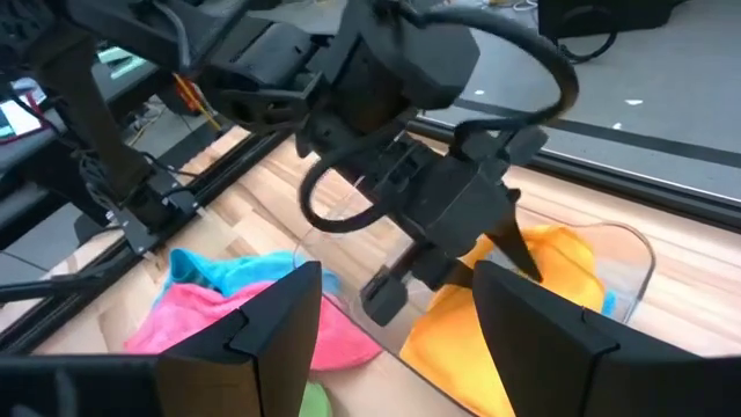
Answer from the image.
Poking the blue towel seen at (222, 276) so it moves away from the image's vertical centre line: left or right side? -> right
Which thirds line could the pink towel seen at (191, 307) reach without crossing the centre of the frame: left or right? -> left
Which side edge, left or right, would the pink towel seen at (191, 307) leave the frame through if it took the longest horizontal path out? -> right
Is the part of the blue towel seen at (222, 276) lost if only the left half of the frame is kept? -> no
